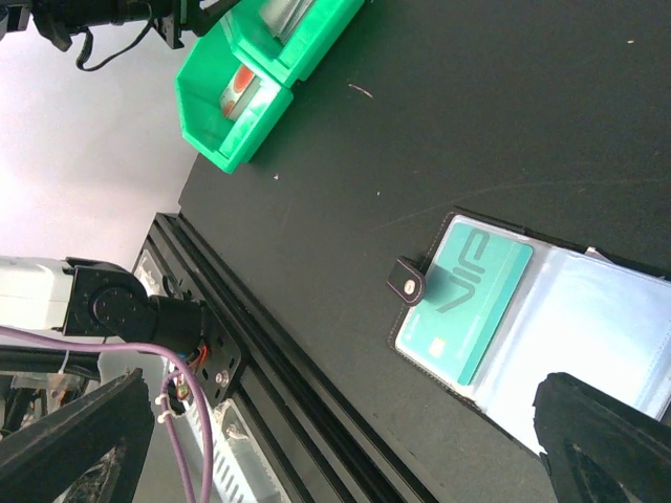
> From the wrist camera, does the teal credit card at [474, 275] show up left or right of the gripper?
right
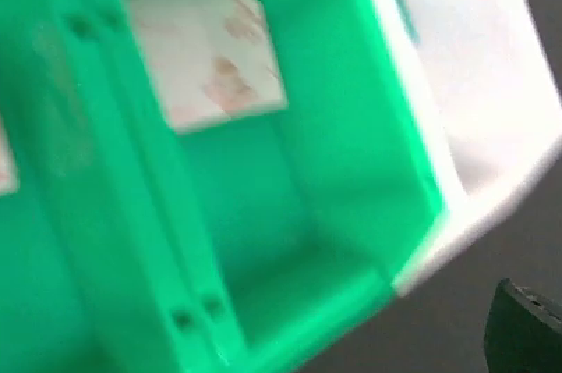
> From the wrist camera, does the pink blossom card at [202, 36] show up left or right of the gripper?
left
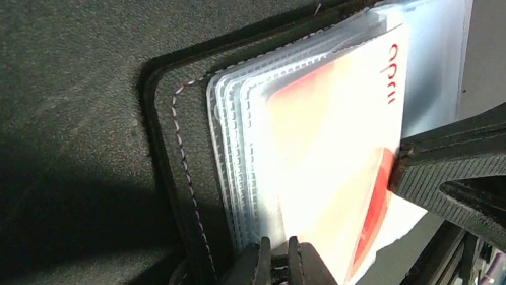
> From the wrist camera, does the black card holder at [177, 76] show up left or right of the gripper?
left
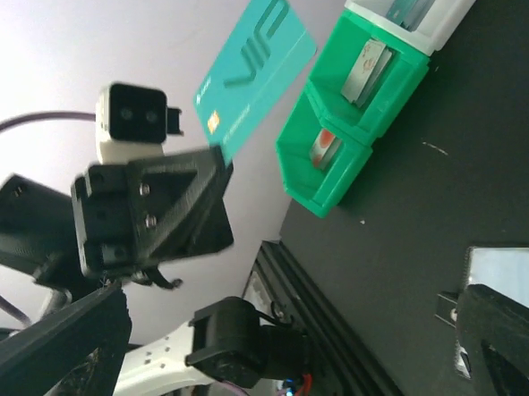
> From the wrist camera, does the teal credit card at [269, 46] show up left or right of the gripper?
left
